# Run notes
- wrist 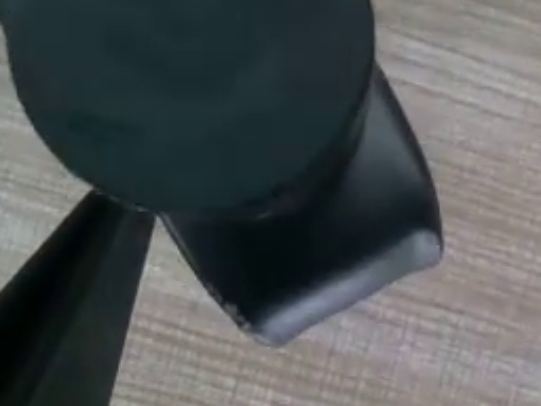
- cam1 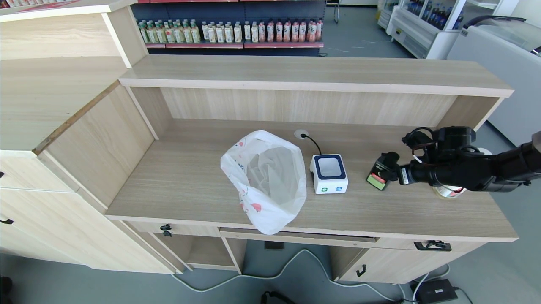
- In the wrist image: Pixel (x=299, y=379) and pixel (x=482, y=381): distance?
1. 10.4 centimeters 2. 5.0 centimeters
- 2
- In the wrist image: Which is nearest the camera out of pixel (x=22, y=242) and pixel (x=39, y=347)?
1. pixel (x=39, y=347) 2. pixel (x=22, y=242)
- 1
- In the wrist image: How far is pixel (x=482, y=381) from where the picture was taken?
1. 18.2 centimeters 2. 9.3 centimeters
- 1
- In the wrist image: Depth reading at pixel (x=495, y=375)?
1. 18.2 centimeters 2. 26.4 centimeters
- 1
